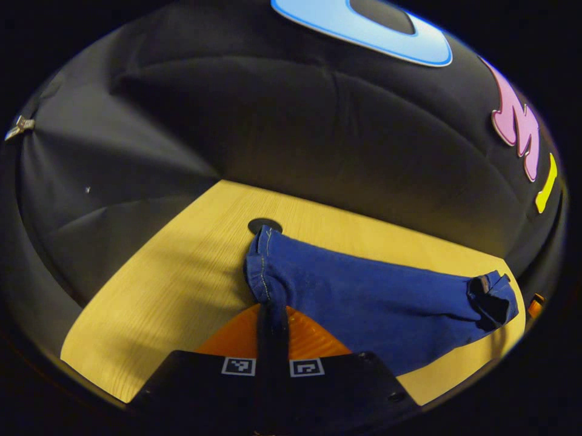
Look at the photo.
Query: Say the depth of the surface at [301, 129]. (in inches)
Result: 10.1 inches
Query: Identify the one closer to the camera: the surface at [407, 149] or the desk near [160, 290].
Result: The desk near [160, 290]
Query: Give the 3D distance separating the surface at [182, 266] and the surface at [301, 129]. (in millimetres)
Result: 264 millimetres
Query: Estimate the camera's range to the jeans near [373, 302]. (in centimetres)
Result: 22.1 centimetres
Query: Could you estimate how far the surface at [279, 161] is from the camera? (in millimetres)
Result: 314 millimetres
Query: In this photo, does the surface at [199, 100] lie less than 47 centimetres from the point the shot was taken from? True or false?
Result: True
